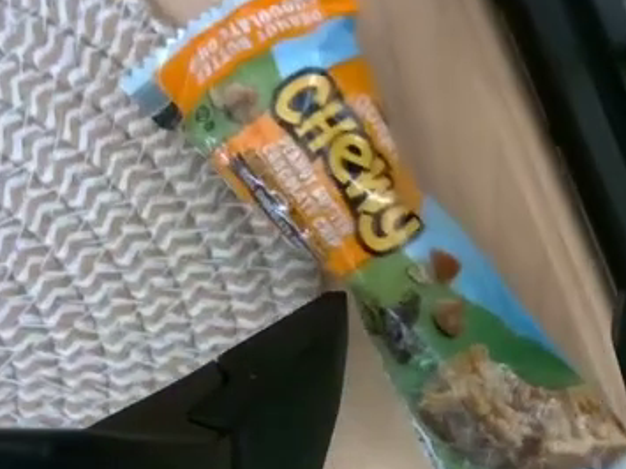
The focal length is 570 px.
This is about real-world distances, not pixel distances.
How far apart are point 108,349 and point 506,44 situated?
12.3cm

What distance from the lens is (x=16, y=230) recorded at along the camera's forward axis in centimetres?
14.6

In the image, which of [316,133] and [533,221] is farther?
[533,221]

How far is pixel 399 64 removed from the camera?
0.458ft

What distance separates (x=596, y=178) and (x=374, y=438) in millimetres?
88

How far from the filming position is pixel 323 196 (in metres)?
0.11

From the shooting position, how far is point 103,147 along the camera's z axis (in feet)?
0.46

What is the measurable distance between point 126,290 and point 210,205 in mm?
29

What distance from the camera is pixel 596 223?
0.452ft

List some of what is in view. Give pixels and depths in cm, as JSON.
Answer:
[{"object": "orange-and-green wrapper", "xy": [372, 247], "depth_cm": 11.4}]

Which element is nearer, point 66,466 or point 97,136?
point 66,466

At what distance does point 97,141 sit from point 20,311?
45mm

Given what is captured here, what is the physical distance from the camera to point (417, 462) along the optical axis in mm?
150

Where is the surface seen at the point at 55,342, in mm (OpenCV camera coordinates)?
(-61, 26, 150)

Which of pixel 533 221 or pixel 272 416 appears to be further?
pixel 533 221

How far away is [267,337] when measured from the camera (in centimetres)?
8.8

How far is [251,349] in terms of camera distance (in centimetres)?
8.3

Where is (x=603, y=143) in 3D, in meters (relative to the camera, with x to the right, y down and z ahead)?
(0.072, -0.022, 0.130)
